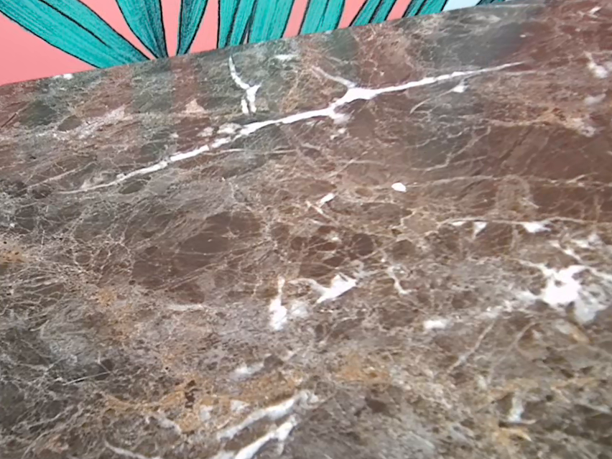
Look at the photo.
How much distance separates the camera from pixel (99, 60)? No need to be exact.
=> 16 inches.
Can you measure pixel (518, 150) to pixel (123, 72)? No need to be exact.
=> 10 inches.
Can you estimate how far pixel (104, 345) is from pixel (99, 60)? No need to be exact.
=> 11 inches.
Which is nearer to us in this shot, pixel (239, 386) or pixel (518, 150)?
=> Pixel (239, 386).
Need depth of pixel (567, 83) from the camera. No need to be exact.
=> 13 inches.
